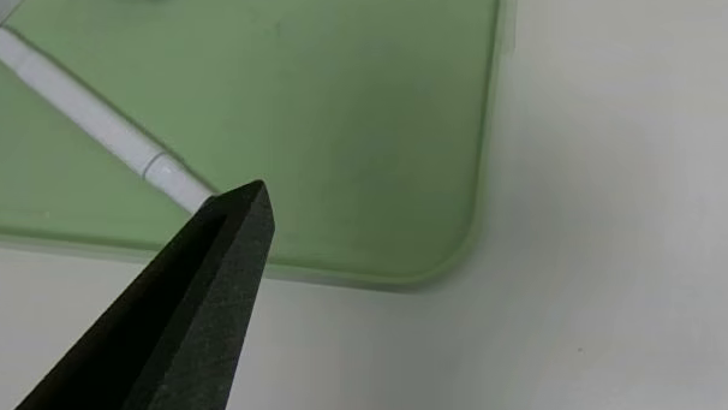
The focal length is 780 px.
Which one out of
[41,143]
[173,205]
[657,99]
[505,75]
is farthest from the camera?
[41,143]

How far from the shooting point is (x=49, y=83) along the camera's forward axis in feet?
1.304

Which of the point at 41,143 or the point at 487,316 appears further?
the point at 41,143

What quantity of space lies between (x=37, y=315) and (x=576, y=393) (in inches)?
9.99

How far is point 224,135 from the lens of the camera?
383mm

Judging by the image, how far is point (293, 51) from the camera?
381mm

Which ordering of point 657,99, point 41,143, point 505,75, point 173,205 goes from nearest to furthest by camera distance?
1. point 657,99
2. point 505,75
3. point 173,205
4. point 41,143

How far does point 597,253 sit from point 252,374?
0.162 meters

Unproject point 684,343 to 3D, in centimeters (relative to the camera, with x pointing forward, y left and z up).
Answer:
(30.5, -13.3, -5.7)

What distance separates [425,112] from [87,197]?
167 millimetres

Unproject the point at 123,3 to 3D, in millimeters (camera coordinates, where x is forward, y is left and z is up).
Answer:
(412, 115, 98)

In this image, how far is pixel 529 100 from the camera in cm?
34.5

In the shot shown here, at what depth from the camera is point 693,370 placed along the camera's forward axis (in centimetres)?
30.2

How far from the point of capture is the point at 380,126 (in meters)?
0.362

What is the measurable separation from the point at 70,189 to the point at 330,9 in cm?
15.1

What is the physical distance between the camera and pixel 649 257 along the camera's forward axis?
316mm

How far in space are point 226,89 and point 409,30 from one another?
91mm

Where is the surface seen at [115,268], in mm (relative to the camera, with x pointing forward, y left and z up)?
(387, 113, -30)

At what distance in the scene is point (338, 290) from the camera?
35.4cm

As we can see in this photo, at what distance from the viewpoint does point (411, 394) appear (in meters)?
0.335

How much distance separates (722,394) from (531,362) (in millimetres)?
80

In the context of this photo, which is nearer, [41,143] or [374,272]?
[374,272]
